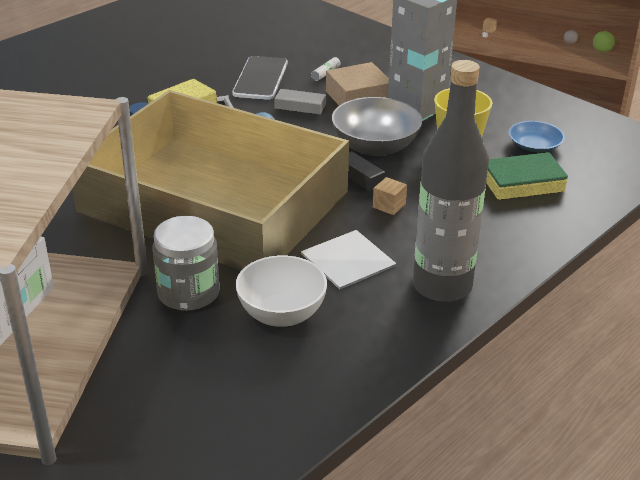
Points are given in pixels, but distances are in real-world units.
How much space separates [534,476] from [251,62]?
0.971m

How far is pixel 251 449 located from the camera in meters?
1.032

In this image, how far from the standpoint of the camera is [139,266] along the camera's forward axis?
1.255m

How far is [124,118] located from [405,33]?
564 mm

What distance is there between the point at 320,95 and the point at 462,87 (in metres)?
0.564

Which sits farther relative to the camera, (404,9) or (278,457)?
(404,9)

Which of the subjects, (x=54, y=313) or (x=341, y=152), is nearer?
(x=54, y=313)

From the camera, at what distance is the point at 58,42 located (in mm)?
1818

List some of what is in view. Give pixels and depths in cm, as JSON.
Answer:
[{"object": "block", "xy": [364, 172], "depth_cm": 142.2}]

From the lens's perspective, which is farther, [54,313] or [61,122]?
[54,313]

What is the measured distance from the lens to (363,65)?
5.468 ft

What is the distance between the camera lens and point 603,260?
252.8 cm

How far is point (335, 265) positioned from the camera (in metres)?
1.280

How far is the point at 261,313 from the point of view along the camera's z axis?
3.762 feet

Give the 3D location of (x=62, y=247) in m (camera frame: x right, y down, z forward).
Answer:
(-0.340, 0.010, 1.312)

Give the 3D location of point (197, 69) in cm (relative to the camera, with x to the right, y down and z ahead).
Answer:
(-21.4, -29.8, 173.6)

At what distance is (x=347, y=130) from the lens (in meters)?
1.540

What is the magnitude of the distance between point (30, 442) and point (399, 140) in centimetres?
70.0
